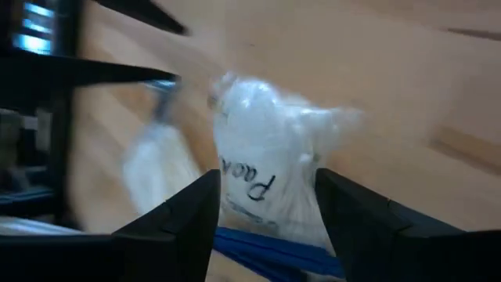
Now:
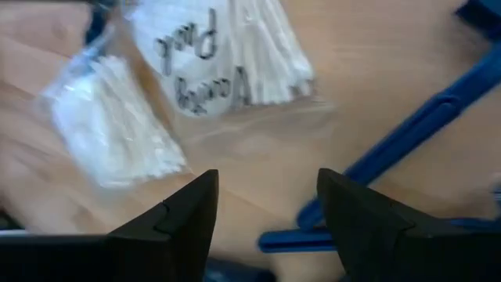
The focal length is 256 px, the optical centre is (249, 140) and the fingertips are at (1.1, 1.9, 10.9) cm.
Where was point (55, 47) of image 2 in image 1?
[135, 106]
